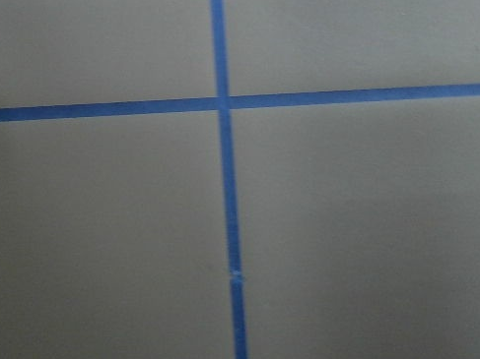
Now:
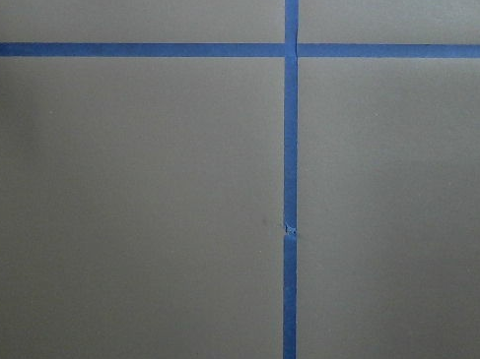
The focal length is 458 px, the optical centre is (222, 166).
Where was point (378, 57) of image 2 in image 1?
[306, 105]
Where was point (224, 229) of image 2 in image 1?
[171, 277]
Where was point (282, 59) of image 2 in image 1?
[215, 112]
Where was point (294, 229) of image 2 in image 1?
[238, 272]
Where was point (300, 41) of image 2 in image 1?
[231, 94]
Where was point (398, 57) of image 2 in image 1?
[325, 103]
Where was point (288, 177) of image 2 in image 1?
[229, 223]
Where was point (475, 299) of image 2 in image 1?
[416, 326]
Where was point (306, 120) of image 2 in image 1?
[242, 168]
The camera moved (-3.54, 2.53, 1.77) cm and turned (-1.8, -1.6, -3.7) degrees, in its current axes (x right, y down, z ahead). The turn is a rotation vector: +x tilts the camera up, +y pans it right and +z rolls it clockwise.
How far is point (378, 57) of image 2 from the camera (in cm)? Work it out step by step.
In image 1: (306, 105)
Lens distortion: small
With the camera's turn undone = (306, 105) rotated by (1.8, 1.6, 3.7) degrees = (324, 96)
Disparity in x = 324 − 378 = -54 px
Pixels from centre = 324 − 222 = 102 px
Depth = (focal length × move right − pixels from centre × move ahead) / disparity = (458 × (-3.54) − 102 × 1.77) / (-54) = (-1621.32 − 180.54) / (-54) = -1801.86 / (-54) = 33.4 cm
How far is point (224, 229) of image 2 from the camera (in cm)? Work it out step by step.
In image 1: (171, 277)
Lens distortion: small
With the camera's turn undone = (171, 277) rotated by (1.8, 1.6, 3.7) degrees = (178, 259)
Disparity in x = 178 − 224 = -46 px
Pixels from centre = 178 − 222 = -44 px
Depth = (focal length × move right − pixels from centre × move ahead) / disparity = (458 × (-3.54) − (-44) × 1.77) / (-46) = (-1621.32 − (-77.88)) / (-46) = -1543.44 / (-46) = 33.6 cm
